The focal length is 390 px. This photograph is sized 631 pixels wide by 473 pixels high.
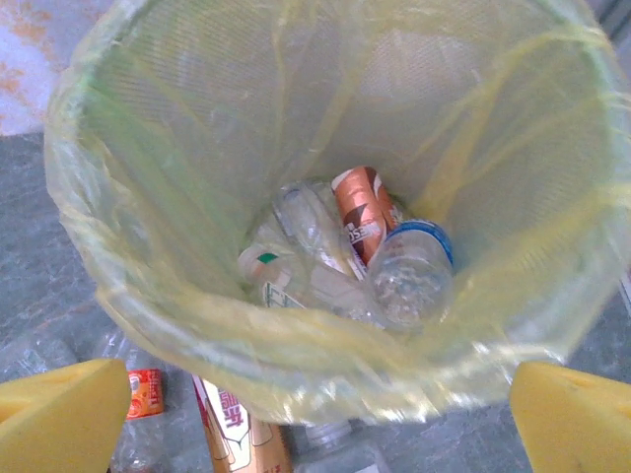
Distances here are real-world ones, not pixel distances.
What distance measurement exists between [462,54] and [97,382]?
0.909ft

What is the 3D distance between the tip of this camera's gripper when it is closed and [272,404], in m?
0.05

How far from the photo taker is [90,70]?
18.8 centimetres

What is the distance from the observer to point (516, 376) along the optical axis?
0.304 ft

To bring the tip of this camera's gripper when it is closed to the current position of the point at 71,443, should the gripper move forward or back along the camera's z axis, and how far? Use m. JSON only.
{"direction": "back", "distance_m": 0.021}

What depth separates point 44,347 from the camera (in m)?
0.40

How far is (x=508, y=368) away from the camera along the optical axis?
130 mm

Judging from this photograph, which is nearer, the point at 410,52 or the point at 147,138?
the point at 147,138

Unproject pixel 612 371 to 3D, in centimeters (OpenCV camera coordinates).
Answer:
(30.1, 14.1, 39.2)

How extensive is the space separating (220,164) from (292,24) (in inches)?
4.96

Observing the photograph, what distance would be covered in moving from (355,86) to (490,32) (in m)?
0.12

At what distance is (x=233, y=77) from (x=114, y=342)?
269 millimetres

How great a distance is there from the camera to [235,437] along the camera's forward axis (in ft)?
1.05

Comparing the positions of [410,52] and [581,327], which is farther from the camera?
[410,52]

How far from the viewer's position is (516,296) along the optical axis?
15.3cm

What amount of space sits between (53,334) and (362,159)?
39.1 cm

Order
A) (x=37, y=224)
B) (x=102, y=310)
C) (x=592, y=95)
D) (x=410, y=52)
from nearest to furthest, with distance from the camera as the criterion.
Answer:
(x=592, y=95) → (x=410, y=52) → (x=102, y=310) → (x=37, y=224)

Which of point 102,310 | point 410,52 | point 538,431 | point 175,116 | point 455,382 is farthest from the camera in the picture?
point 102,310

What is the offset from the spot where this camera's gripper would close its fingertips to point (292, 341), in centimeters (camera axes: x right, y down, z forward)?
(-1.0, 0.5, 5.0)

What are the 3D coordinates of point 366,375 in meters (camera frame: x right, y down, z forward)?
(0.016, 0.049, 0.131)

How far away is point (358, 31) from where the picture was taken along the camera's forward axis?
0.925ft

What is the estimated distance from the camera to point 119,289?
0.14 m

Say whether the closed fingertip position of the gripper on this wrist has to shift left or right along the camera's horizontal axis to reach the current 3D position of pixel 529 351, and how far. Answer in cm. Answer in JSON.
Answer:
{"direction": "right", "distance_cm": 7.2}

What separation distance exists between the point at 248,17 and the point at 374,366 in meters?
0.24

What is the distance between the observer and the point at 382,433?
37.7 cm

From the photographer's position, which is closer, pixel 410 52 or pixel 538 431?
pixel 538 431

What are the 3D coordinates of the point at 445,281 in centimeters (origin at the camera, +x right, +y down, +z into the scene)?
(9.2, 3.5, 28.1)
